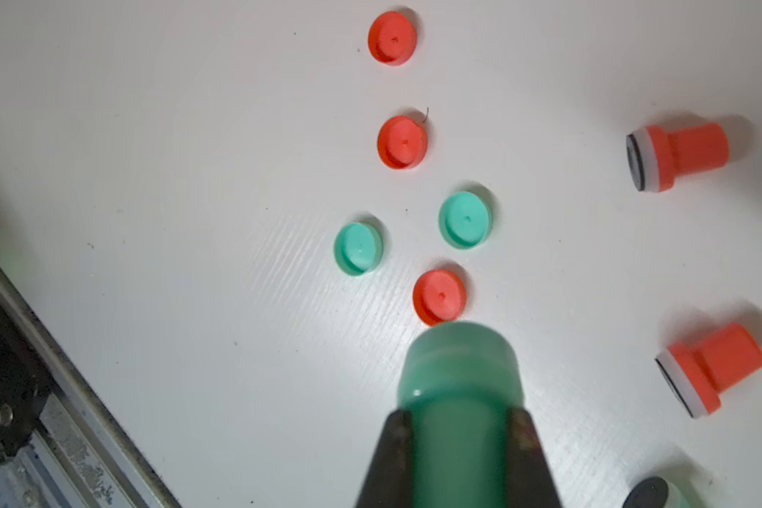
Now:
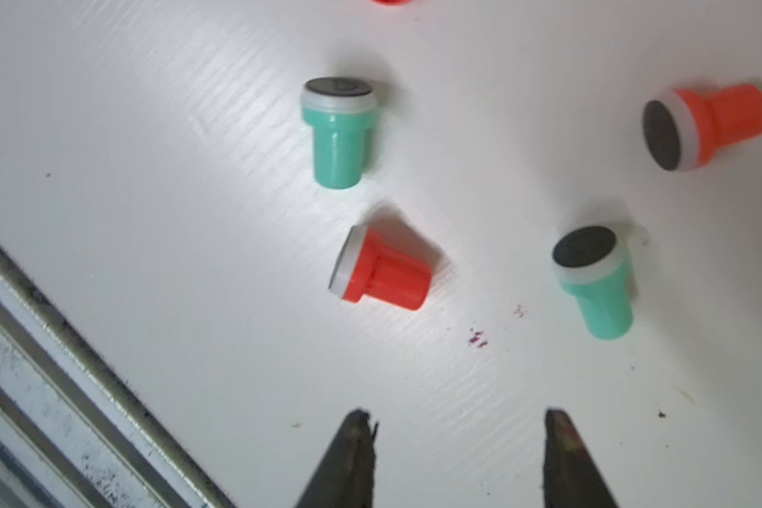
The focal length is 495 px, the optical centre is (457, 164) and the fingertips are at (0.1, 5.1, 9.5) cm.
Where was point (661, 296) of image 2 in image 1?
out of view
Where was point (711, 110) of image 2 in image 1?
[702, 362]
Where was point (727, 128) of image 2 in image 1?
[721, 374]
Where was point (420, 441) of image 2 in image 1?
out of view
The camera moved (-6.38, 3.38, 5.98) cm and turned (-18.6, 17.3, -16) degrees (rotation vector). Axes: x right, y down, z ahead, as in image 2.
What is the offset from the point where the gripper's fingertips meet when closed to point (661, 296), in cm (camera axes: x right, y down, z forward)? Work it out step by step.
Match in image 1: out of view, so can't triangulate
Depth ≈ 19.2 cm
Right of the camera ≈ 7.9 cm
Down from the camera ≈ 4.8 cm
From the fingertips = (right, down, depth) − fingertips = (7.9, 4.8, 19.2) − (0.1, 5.1, 9.5) = (7.8, -0.3, 9.7) cm
Between the fingers? no
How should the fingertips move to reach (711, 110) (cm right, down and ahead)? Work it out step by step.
Match in image 1: (702, 362)
Lens distortion: small
With the camera's turn undone = (702, 362) rotated by (18.6, -17.3, 16) degrees = (492, 215)
Parallax in x = 492 − 711 = -219 px
Pixels from centre = 492 − 457 = 35 px
Depth = (focal length × move right − pixels from centre × move ahead) / parallax = (495 × (-6.38) − 35 × 5.98) / (-219) = (-3158.1 − 209.3) / (-219) = -3367.4 / (-219) = 15.4 cm
Right of the camera = (x − centre x) × depth / focal length = (711 − 457) × 15.4 / 495 = 7.9 cm
Down from the camera = (y − centre y) × depth / focal length = (110 − 164) × 15.4 / 495 = -1.7 cm
From the fingertips = (right, down, depth) − fingertips = (7.9, -1.7, 15.4) − (0.1, 5.1, 9.5) = (7.8, -6.8, 5.9) cm
Between the fingers? no
